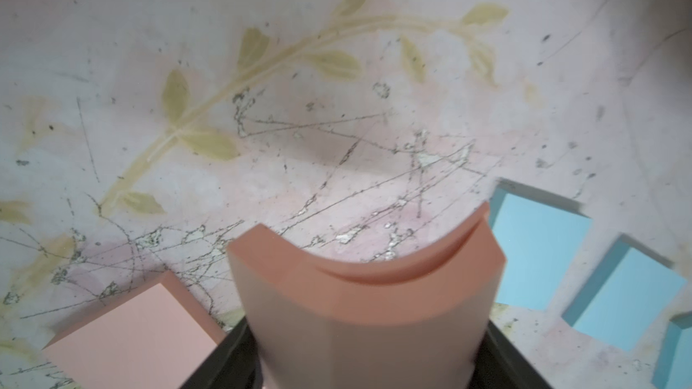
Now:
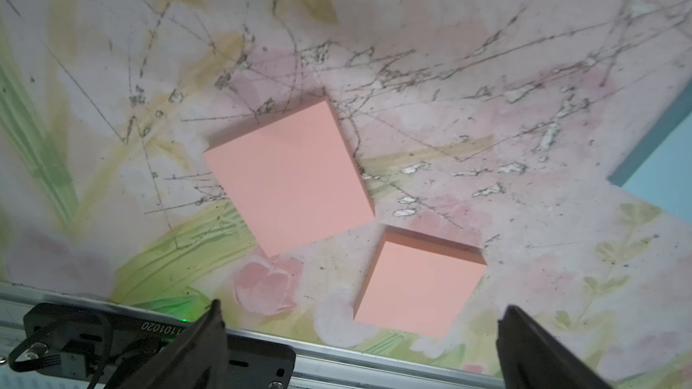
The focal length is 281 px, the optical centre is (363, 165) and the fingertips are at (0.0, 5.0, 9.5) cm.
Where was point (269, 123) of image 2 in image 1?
[115, 304]
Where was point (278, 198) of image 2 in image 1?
[132, 373]
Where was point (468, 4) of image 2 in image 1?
[280, 180]
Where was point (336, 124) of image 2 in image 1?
[178, 295]
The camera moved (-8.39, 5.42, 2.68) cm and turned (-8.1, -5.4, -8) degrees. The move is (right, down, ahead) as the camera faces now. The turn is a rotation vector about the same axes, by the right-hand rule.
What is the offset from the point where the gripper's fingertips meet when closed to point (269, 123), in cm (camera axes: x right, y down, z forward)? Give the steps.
Same point in image 1: (115, 304)
Lens distortion: small
Corrected for the turn = (115, 304) rotated by (8.1, 5.4, 8) degrees = (156, 220)
Shift in x = 156 - 269 = -113 px
Pixels from centre = 156 - 363 = -207 px
Depth = (focal length · move right - pixels from centre · move ahead) / shift = (281 · (-8.39) - (-207) · 2.68) / (-113) = (-2357.59 - (-554.76)) / (-113) = -1802.83 / (-113) = 16.0 cm
Right of the camera ≈ -5.3 cm
Down from the camera ≈ -2.2 cm
From the fingertips = (right, down, depth) - fingertips = (-5.3, -2.2, 16.0) - (0.0, 5.0, 9.5) = (-5.3, -7.2, 6.5) cm
Between the fingers? no
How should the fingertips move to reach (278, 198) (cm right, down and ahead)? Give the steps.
Same point in image 1: (132, 373)
Lens distortion: small
Corrected for the turn = (132, 373) rotated by (8.1, 5.4, 8) degrees = (169, 279)
Shift in x = 169 - 278 = -109 px
Pixels from centre = 169 - 363 = -194 px
Depth = (focal length · move right - pixels from centre · move ahead) / shift = (281 · (-8.39) - (-194) · 2.68) / (-109) = (-2357.59 - (-519.92)) / (-109) = -1837.67 / (-109) = 16.9 cm
Right of the camera = (x - centre x) · depth / focal length = (278 - 363) · 16.9 / 281 = -5.1 cm
Down from the camera = (y - centre y) · depth / focal length = (198 - 165) · 16.9 / 281 = 2.0 cm
From the fingertips = (right, down, depth) - fingertips = (-5.1, 2.0, 16.9) - (0.0, 5.0, 9.5) = (-5.1, -3.0, 7.4) cm
Between the fingers? no
